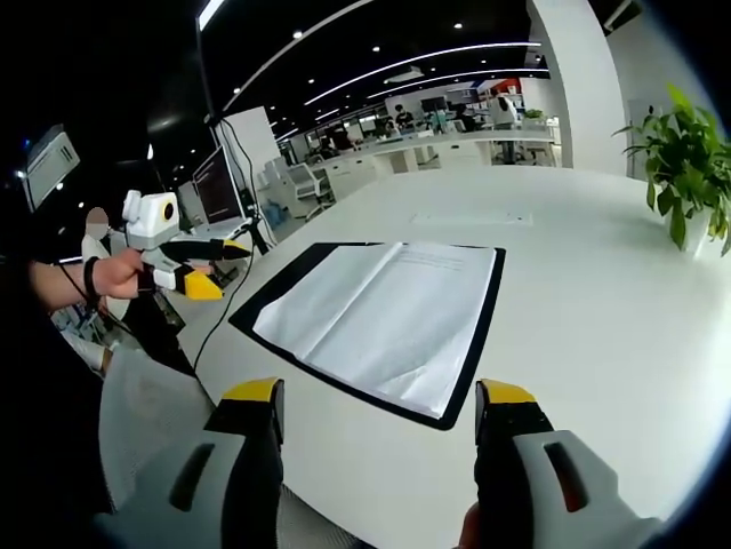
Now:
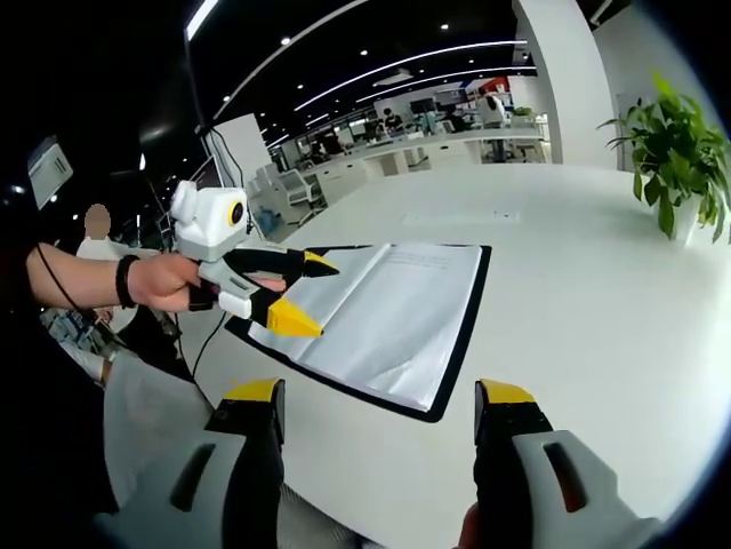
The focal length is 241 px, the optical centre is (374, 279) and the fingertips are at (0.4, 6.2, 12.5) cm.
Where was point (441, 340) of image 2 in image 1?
[455, 344]
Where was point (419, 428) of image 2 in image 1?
[430, 435]
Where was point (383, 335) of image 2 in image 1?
[394, 337]
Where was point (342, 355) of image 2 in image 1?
[350, 356]
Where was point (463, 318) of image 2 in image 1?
[477, 322]
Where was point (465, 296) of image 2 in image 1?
[479, 299]
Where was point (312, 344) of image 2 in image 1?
[319, 344]
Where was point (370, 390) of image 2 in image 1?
[380, 394]
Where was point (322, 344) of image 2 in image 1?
[330, 344]
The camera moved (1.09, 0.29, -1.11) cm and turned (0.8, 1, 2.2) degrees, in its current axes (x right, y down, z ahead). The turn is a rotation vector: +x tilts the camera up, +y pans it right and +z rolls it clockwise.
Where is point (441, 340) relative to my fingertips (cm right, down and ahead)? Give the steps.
In image 1: (455, 344)
Lens distortion: too large to triangulate
Estimated depth ~ 25.9 cm
Right of the camera ~ 7.5 cm
Down from the camera ~ 6.8 cm
Offset = (right, down, depth) - fingertips = (7.5, 6.8, 25.9) - (0.4, 6.2, 12.5) = (7.1, 0.6, 13.4) cm
Between the fingers? no
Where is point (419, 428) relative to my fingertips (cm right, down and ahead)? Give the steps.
In image 1: (430, 435)
Lens distortion: too large to triangulate
Estimated depth ~ 19.4 cm
Right of the camera ~ 4.2 cm
Down from the camera ~ 14.0 cm
Offset = (right, down, depth) - fingertips = (4.2, 14.0, 19.4) - (0.4, 6.2, 12.5) = (3.8, 7.8, 6.9) cm
Between the fingers? no
